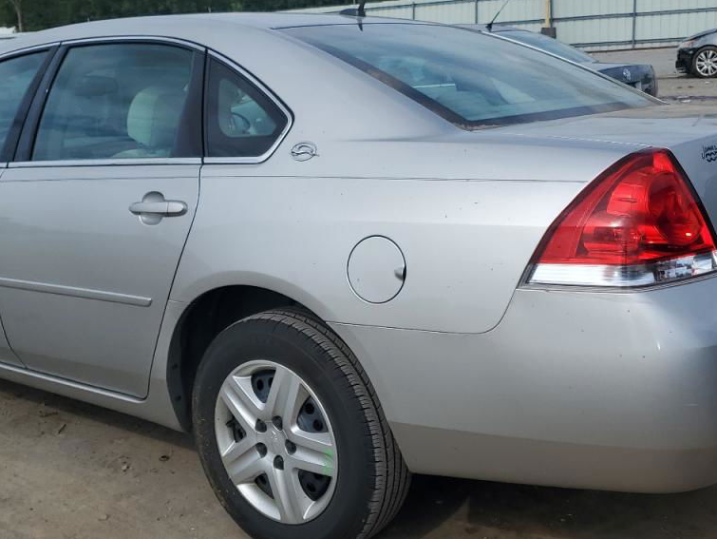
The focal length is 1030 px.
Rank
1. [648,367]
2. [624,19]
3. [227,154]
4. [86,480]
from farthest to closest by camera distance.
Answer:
[624,19], [86,480], [227,154], [648,367]

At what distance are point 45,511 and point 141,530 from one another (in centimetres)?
40

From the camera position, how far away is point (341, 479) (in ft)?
9.28

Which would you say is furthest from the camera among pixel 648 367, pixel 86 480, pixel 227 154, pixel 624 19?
pixel 624 19

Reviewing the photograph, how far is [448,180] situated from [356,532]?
1015 mm

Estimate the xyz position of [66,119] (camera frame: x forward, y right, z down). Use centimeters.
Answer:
(372, -106, -54)

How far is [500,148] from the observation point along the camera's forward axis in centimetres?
265

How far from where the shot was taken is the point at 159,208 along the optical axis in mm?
3191

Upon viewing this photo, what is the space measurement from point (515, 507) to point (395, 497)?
2.16 ft

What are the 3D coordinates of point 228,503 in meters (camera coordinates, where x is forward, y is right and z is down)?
(3.15, -0.40, 0.72)

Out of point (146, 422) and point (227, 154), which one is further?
point (146, 422)

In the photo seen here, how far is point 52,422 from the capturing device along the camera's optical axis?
14.2ft

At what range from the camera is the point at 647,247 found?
2.41m

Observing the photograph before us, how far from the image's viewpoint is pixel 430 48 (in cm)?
357

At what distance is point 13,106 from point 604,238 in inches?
98.0

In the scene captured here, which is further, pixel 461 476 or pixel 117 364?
pixel 117 364

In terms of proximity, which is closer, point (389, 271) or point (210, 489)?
point (389, 271)

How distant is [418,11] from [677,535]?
133ft

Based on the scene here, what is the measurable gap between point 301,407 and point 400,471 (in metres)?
0.33

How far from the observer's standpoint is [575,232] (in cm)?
244

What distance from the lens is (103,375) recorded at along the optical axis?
11.6 ft

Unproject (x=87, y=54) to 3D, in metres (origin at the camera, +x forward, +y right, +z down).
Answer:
(3.73, -0.98, -0.78)

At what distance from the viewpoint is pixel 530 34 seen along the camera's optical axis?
1026cm
